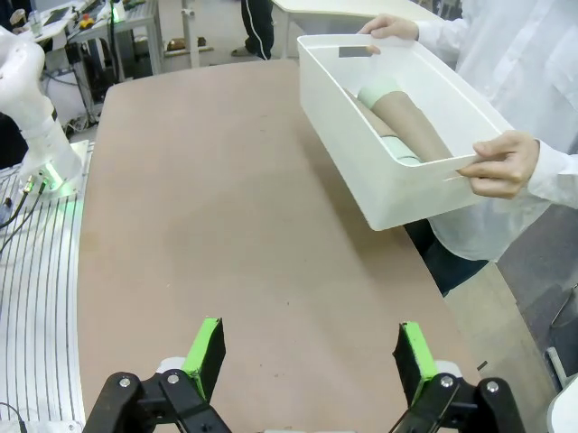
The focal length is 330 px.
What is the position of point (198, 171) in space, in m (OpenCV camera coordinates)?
(-0.189, -0.114, 0.643)

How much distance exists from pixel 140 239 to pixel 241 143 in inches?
12.24

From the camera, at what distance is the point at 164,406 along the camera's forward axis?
8.8cm

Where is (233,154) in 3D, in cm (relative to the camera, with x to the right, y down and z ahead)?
(-12.1, -15.7, 68.0)

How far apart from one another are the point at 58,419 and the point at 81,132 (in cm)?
227.8

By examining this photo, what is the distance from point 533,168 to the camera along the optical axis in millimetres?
315

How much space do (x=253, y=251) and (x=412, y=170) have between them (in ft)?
0.996

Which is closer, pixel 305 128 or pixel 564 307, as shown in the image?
pixel 305 128

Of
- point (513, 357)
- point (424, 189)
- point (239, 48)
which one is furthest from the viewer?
point (239, 48)

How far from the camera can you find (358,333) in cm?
46.6

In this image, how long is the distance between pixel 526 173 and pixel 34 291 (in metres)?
0.959

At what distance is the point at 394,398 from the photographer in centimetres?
40.6

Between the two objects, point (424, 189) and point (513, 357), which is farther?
point (513, 357)

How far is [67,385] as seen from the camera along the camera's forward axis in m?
0.485

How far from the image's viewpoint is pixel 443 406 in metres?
0.077

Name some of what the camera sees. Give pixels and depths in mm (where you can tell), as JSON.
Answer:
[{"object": "basket", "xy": [360, 152], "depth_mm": 410}, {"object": "cups", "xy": [396, 122]}]

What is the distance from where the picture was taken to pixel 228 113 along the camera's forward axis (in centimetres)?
77.2

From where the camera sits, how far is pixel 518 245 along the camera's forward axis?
68.95 inches
